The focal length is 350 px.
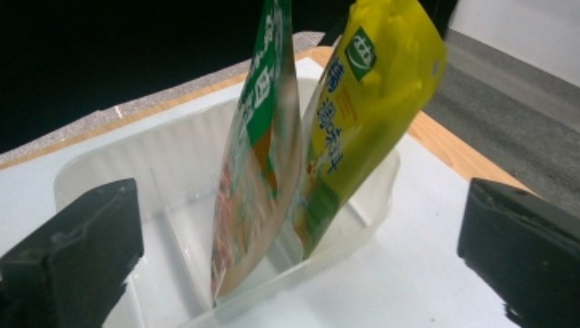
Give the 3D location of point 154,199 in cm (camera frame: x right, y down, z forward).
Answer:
(-12.7, 3.3, 31.9)

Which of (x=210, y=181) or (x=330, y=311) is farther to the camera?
(x=210, y=181)

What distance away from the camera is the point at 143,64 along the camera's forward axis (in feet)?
3.973

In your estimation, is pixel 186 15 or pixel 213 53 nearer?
pixel 186 15

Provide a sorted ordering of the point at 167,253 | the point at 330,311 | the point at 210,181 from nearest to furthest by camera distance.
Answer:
the point at 330,311, the point at 167,253, the point at 210,181

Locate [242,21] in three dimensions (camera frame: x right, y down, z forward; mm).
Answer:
(-183, -546, 1336)

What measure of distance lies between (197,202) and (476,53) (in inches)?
67.35

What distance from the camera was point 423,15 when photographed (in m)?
0.161

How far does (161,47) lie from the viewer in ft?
3.957

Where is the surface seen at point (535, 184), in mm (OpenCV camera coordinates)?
(796, 68, 1170)

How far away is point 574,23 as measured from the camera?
1.303 metres

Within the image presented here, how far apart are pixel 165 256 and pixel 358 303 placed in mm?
169

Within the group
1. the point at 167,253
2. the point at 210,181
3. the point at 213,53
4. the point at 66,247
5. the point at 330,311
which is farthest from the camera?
the point at 213,53

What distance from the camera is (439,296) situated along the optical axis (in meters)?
0.282

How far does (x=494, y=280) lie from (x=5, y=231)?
0.409 meters

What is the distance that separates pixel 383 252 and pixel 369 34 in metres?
0.185

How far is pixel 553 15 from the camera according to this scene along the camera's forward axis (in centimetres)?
134.3

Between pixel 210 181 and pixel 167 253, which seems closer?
pixel 167 253

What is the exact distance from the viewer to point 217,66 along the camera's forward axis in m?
1.411

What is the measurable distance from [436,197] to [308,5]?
1.351 m

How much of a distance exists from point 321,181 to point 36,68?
1150 millimetres

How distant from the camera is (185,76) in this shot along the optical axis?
4.425 feet

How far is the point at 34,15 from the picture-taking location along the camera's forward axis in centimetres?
92.4
